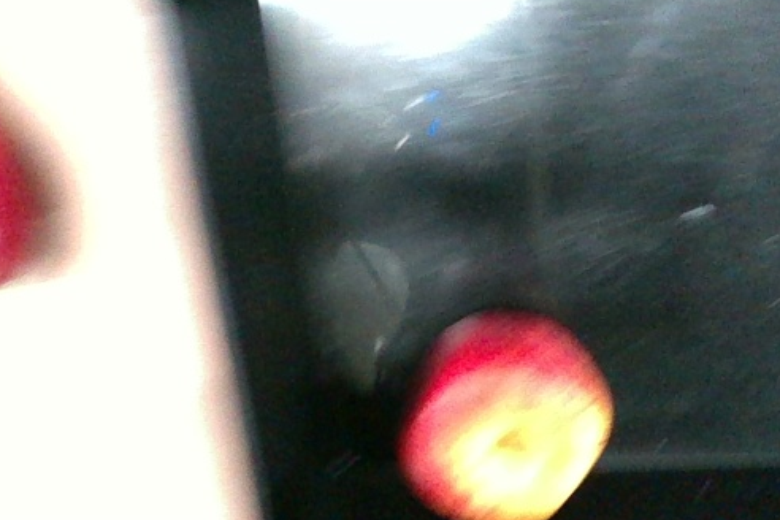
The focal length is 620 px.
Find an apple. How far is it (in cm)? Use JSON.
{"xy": [508, 424], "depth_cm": 20.2}
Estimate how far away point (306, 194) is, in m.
0.242
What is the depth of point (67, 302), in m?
0.273
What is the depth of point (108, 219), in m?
0.256
